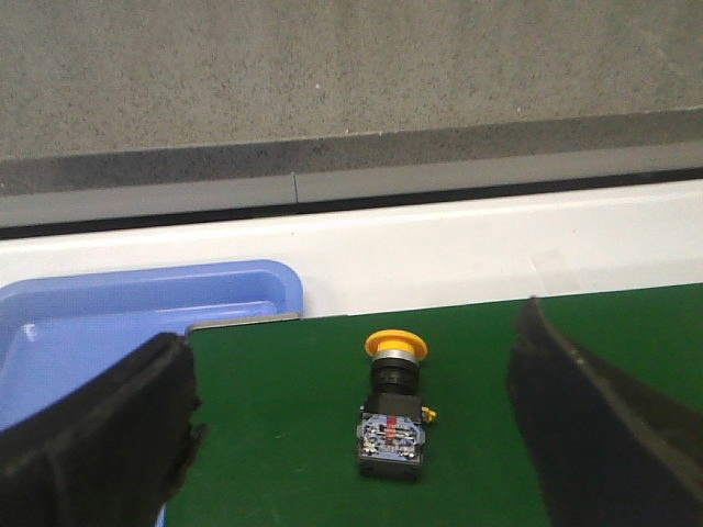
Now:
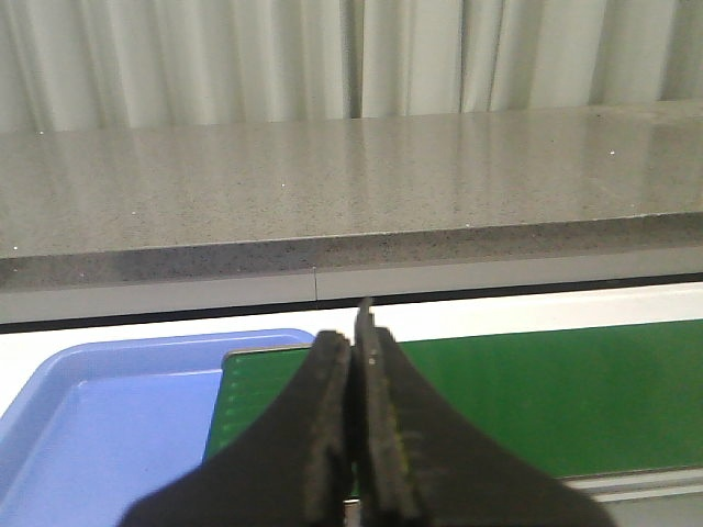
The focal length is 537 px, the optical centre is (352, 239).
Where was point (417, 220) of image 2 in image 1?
[422, 108]
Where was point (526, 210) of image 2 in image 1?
[561, 92]
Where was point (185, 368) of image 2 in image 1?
[147, 307]
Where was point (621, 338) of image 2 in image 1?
[665, 308]
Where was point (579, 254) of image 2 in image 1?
[616, 150]
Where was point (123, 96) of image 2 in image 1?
out of view
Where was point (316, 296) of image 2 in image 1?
[297, 199]
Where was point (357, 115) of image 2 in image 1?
out of view
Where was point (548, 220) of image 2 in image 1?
[588, 112]
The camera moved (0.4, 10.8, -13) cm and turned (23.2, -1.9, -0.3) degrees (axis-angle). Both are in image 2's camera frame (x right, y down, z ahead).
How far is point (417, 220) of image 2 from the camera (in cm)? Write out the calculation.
Same point in image 1: (422, 108)
Lens distortion: small
Without the rotation = (422, 108) rotated by (-23.2, 1.9, 0.3) degrees = (439, 329)
Parallax in y = 329 − 220 = 109 px
Pixels from centre = 329 − 239 = 90 px
Depth = (focal length × move down − pixels from centre × move ahead) ÷ parallax = (537 × 10.8 − 90 × (-13)) ÷ 109 = (5799.6 − (-1170)) ÷ 109 = 6969.6 ÷ 109 = 63.9 cm
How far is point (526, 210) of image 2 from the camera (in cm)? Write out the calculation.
Same point in image 1: (561, 92)
Lens distortion: small
Without the rotation = (561, 92) rotated by (-23.2, 1.9, 0.3) degrees = (576, 314)
Parallax in y = 314 − 210 = 104 px
Pixels from centre = 314 − 239 = 75 px
Depth = (focal length × move down − pixels from centre × move ahead) ÷ parallax = (537 × 10.8 − 75 × (-13)) ÷ 104 = (5799.6 − (-975)) ÷ 104 = 6774.6 ÷ 104 = 65.1 cm
